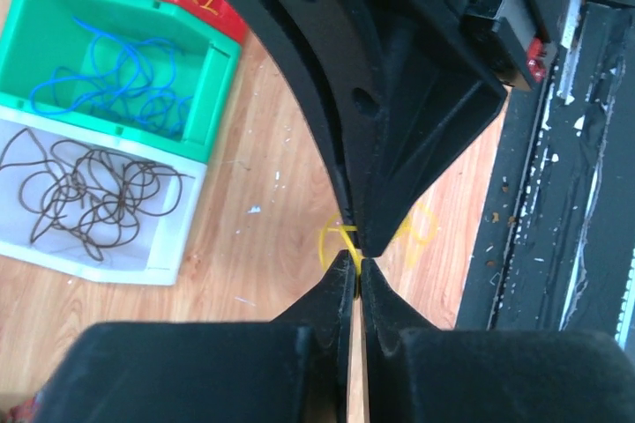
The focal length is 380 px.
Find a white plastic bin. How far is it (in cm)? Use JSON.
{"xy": [143, 262], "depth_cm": 36.8}
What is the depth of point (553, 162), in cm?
38.6
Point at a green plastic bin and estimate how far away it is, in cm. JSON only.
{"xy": [45, 41], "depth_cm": 34.9}
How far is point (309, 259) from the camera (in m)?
0.387
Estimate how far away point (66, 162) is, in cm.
37.3
